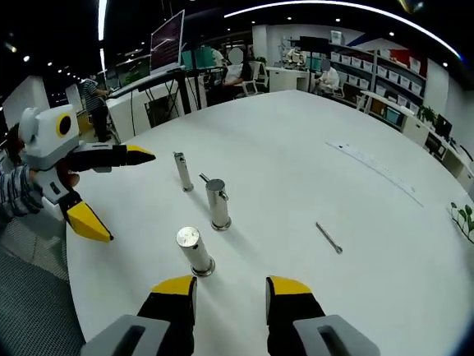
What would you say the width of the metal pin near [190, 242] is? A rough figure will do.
~2 cm
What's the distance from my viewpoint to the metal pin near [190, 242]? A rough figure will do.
~13 cm
